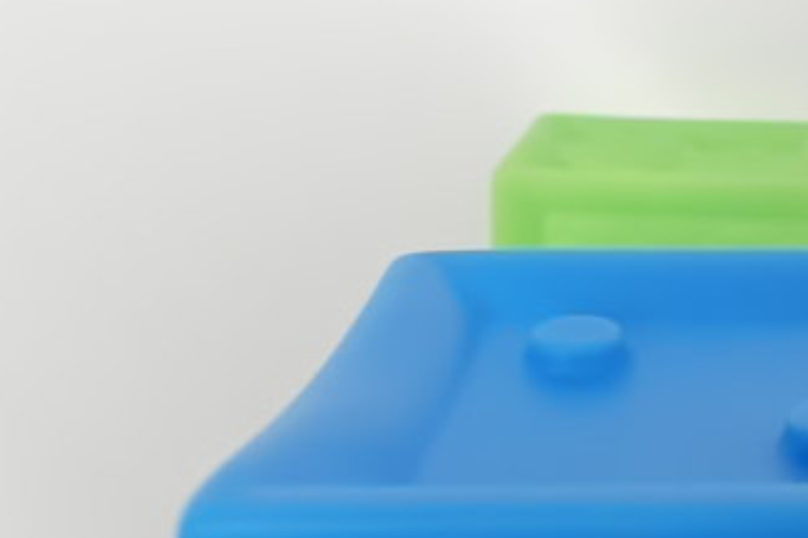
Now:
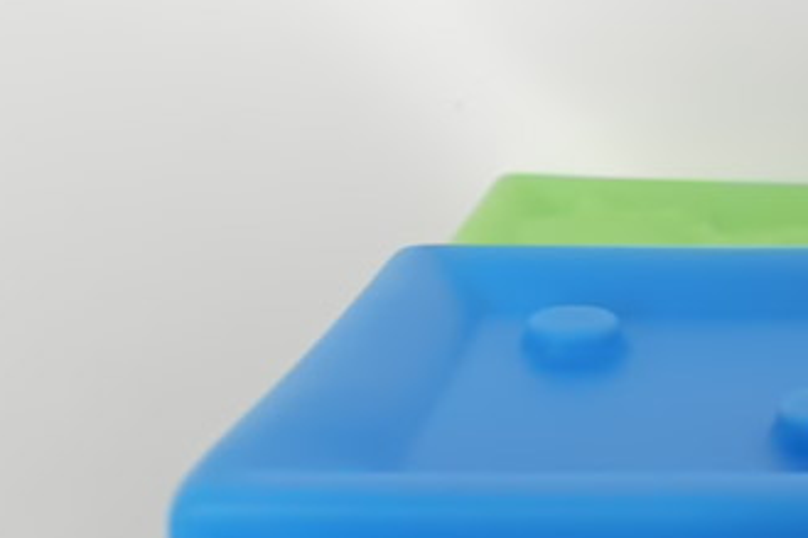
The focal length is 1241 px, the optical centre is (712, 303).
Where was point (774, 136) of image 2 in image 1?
[741, 84]
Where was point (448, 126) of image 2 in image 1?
[502, 77]
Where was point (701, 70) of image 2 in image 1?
[687, 35]
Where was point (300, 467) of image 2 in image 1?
moved
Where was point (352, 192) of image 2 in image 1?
[431, 126]
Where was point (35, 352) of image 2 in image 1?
[195, 246]
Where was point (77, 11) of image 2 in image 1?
out of view
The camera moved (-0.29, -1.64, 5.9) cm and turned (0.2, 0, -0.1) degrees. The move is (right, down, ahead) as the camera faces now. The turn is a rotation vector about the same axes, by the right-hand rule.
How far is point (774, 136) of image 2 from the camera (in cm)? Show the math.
Same point in image 1: (741, 84)
Lens distortion: small
Corrected for the turn = (741, 84) rotated by (-0.2, 0, 0.1) degrees = (741, 89)
Disparity in y = 89 - 136 = -47 px
Pixels from centre = 89 - 303 = -214 px
Depth = (focal length * move down - pixels from centre * move ahead) / disparity = (1241 * (-1.64) - (-214) * 5.9) / (-47) = (-2035.24 - (-1262.6)) / (-47) = -772.64 / (-47) = 16.4 cm
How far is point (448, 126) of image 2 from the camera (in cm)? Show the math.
Same point in image 1: (502, 77)
Lens distortion: small
Corrected for the turn = (502, 77) rotated by (-0.2, 0, 0.1) degrees = (503, 81)
Disparity in x = 503 - 448 = 55 px
Pixels from centre = 503 - 712 = -209 px
Depth = (focal length * move right - pixels from centre * move ahead) / disparity = (1241 * (-0.29) - (-209) * 5.9) / 55 = (-359.89 - (-1233.1)) / 55 = 873.21 / 55 = 15.9 cm
